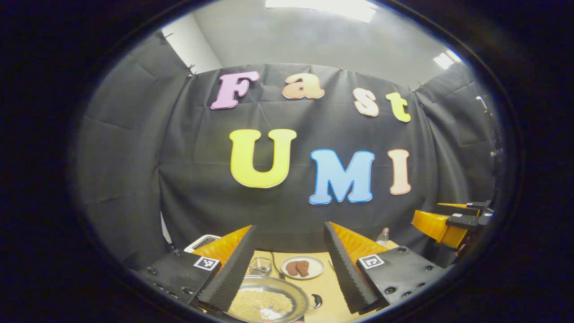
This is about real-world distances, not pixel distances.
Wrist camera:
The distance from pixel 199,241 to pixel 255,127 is 75.5 cm.
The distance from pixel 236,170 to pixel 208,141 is 27.5 cm.
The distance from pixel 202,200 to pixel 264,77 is 98.0 cm.
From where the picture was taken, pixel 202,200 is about 70.6 cm away.
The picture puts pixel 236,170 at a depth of 73.3 cm.
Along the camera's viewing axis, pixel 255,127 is 77.6 cm out.
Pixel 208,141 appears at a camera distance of 74.7 cm.
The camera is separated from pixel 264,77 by 79.8 cm.
